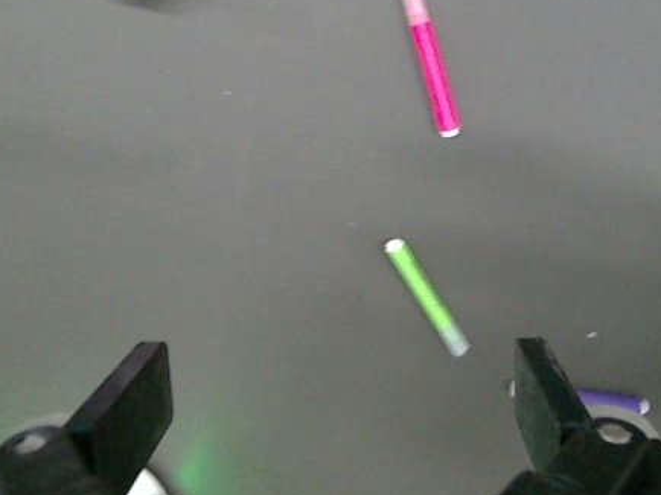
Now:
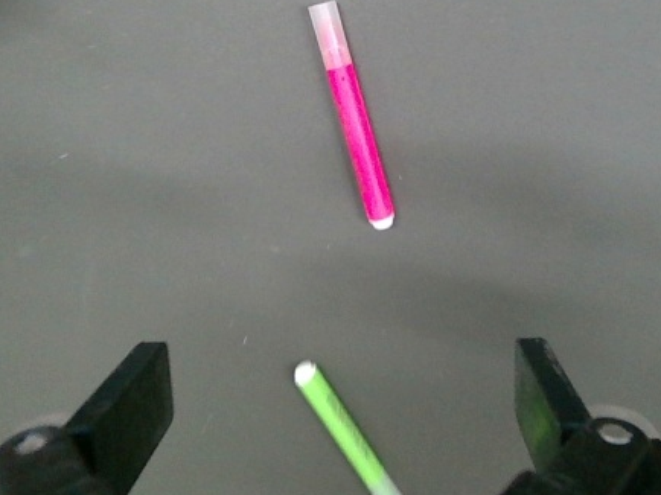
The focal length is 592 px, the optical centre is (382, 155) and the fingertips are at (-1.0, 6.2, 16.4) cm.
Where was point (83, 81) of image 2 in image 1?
[241, 40]
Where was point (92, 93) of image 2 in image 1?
[247, 48]
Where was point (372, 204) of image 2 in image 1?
[442, 119]
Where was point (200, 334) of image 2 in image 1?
[319, 220]
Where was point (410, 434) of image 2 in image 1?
[469, 290]
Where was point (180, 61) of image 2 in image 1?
[309, 23]
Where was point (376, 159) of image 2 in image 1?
[446, 86]
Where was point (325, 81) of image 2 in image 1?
[409, 34]
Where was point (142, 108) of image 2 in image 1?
[282, 57]
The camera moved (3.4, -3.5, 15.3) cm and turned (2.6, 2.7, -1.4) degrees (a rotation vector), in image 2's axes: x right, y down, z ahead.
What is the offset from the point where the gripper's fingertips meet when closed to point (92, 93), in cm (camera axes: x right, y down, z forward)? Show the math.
In image 1: (247, 48)
Lens distortion: small
With the camera's turn undone = (247, 48) rotated by (-2.6, -2.7, 1.4) degrees = (221, 71)
Shift in x = 221 - 92 = 129 px
Pixels from centre = 221 - 382 = -161 px
Depth = (focal length * move right - pixels from centre * move ahead) / shift = (592 * 3.4 - (-161) * 15.3) / 129 = (2012.8 - (-2463.3)) / 129 = 4476.1 / 129 = 34.7 cm
Right of the camera ≈ -17.2 cm
Down from the camera ≈ -3.7 cm
From the fingertips = (right, down, depth) - fingertips = (-17.2, -3.7, 34.7) - (-1.0, 6.2, 16.4) = (-16.2, -9.9, 18.3) cm
Would closing now pinch that exact spot? no
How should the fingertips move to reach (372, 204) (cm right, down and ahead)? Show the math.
In image 1: (442, 119)
Lens distortion: small
With the camera's turn undone = (442, 119) rotated by (-2.6, -2.7, 1.4) degrees = (414, 147)
Shift in y = 147 - 204 = -57 px
Pixels from centre = 147 - 155 = -8 px
Depth = (focal length * move down - pixels from centre * move ahead) / shift = (592 * (-3.5) - (-8) * 15.3) / (-57) = (-2072 - (-122.4)) / (-57) = -1949.6 / (-57) = 34.2 cm
Right of the camera = (x - centre x) * depth / focal length = (372 - 382) * 34.2 / 592 = -0.6 cm
Down from the camera = (y - centre y) * depth / focal length = (204 - 155) * 34.2 / 592 = 2.8 cm
From the fingertips = (right, down, depth) - fingertips = (-0.6, 2.8, 34.2) - (-1.0, 6.2, 16.4) = (0.4, -3.4, 17.8) cm
Would closing now pinch that exact spot? no
